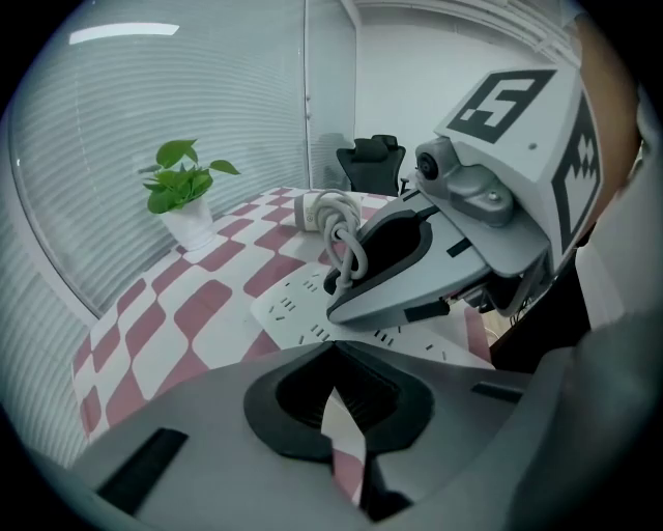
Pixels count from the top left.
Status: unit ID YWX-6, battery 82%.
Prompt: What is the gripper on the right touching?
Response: It appears to be touching a bundled pale cable.

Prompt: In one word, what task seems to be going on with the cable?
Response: Handling

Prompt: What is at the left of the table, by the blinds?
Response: It is a green leafy plant in a white pot.

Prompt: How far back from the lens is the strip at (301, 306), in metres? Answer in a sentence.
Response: It's about 0.139 m away.

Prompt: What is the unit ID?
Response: YWX-6

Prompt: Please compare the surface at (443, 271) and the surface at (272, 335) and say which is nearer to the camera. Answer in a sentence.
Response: The surface at (443, 271) is in front.

